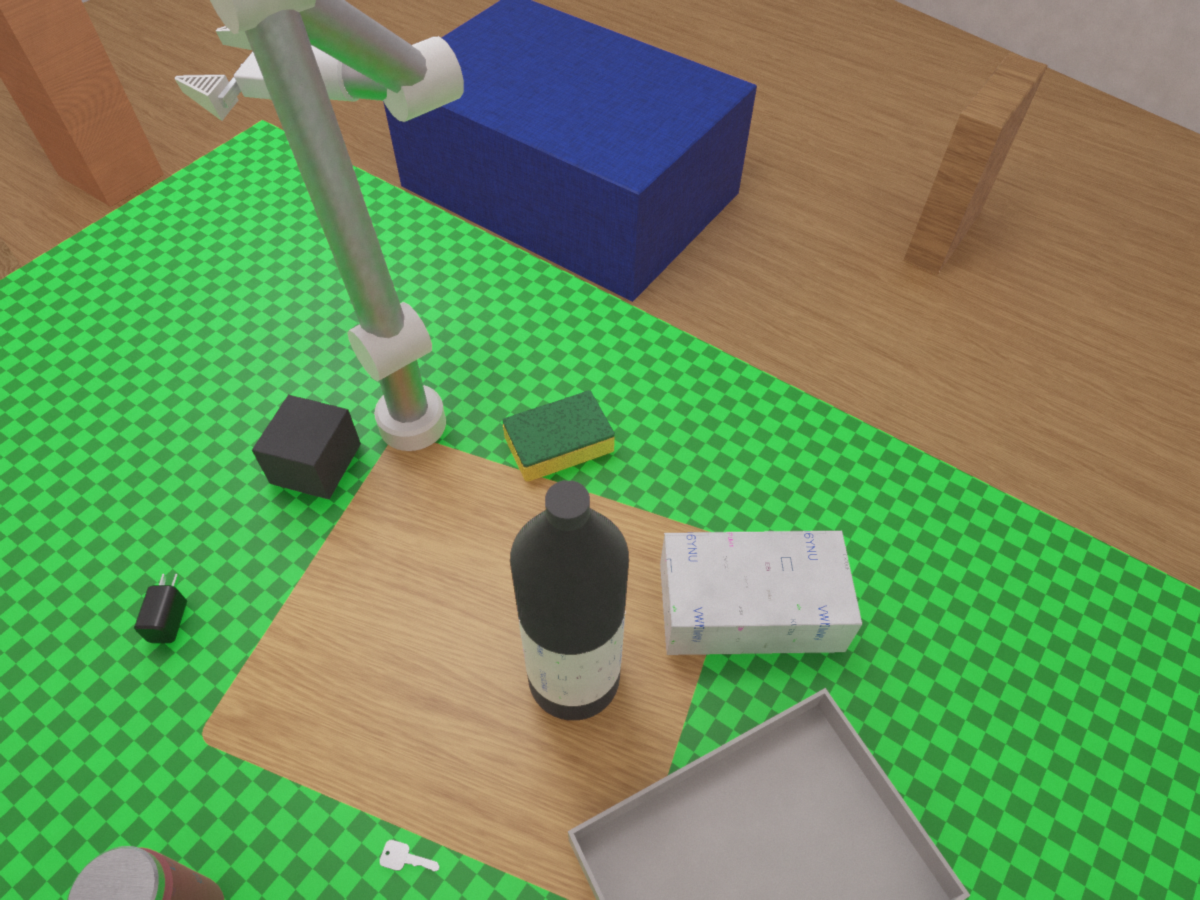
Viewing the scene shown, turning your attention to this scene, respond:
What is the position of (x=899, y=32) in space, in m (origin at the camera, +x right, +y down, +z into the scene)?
(1.145, -1.596, 3.262)

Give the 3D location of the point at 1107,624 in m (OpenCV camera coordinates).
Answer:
(0.507, 0.174, 0.853)

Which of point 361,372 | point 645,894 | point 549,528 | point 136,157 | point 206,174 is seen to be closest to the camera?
point 549,528

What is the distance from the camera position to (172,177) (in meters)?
1.255

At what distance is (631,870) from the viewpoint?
2.340 ft

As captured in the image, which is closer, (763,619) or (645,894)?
(645,894)

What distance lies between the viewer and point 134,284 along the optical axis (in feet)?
3.682

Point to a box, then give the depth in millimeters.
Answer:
(757, 593), 795 millimeters

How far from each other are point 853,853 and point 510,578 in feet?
1.317

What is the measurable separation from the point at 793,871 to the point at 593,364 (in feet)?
1.942

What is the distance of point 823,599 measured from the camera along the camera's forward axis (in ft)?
2.600

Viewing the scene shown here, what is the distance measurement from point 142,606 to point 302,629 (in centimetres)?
14.8

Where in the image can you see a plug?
(161, 612)

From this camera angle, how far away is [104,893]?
58.2cm

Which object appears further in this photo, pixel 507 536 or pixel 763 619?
pixel 507 536

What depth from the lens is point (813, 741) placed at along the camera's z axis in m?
0.778

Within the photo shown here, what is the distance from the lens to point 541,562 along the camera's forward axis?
59.0 cm

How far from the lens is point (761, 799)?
748mm

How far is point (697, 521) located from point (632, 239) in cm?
143.7
